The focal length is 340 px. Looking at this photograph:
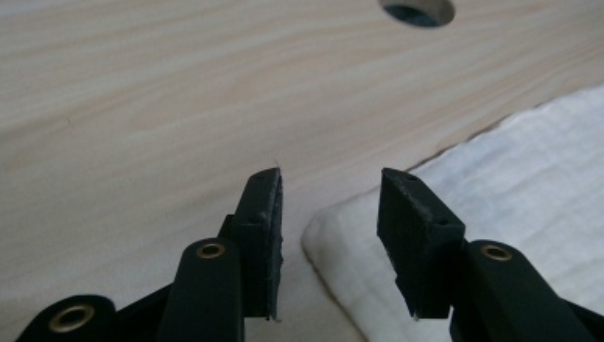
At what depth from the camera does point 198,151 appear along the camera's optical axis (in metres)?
0.14

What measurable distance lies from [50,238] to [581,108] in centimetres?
25.4

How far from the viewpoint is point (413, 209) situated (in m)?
0.08

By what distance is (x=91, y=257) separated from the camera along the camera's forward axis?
0.12 meters

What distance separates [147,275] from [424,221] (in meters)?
0.10

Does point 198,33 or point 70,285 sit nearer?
point 70,285

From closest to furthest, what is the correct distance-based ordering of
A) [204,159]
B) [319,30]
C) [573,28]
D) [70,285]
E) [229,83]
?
[70,285] → [204,159] → [229,83] → [319,30] → [573,28]

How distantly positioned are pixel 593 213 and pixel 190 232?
0.562 feet

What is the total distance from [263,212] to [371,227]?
0.07m

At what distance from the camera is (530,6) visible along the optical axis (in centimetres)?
22.2

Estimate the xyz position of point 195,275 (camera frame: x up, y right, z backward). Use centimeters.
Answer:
(-1.9, -2.0, -6.1)

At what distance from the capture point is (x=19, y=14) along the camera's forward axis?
0.573 ft

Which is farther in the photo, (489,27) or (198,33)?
(489,27)

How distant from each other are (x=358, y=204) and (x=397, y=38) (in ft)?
0.36

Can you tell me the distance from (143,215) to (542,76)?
216mm

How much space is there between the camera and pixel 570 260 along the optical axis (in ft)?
0.44

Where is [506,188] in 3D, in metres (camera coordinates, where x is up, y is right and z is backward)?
(-0.008, 0.091, -0.149)

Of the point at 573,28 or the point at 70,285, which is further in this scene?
the point at 573,28

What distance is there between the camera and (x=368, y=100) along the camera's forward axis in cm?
16.8

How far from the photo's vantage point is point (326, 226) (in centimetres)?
13.3

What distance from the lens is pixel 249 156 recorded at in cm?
14.5

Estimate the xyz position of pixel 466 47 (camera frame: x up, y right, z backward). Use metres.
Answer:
(0.072, 0.095, -0.196)

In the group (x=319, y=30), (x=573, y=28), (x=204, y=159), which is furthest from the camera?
(x=573, y=28)
